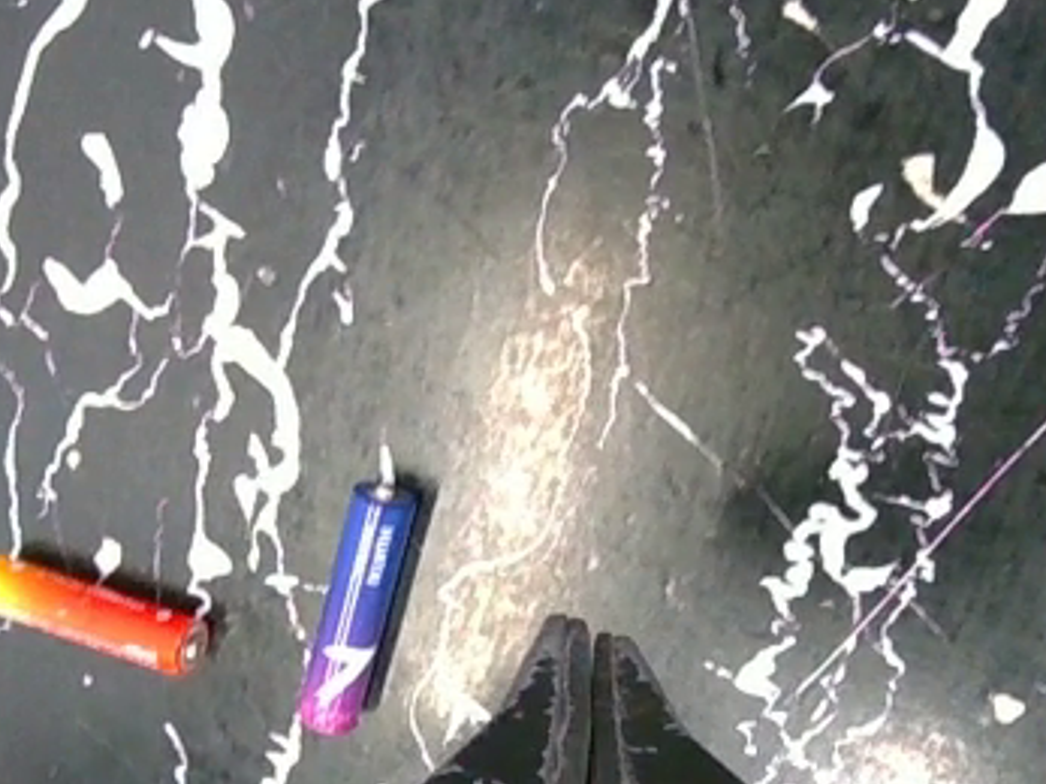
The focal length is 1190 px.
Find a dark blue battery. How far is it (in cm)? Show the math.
Pixel: (372, 553)
Edge pixels: (326, 731), (390, 483)
Span in pixels = sqrt((390 - 326)^2 + (731 - 483)^2) = 256 px
Physical span: about 4.4 cm
Depth = focal length * physical span / span in pixels = 1190 * 4.4 / 256 = 20.5 cm
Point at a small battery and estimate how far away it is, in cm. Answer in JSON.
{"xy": [164, 637], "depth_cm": 20.3}
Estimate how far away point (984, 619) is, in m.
0.172
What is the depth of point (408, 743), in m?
0.205
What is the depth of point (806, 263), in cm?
16.6
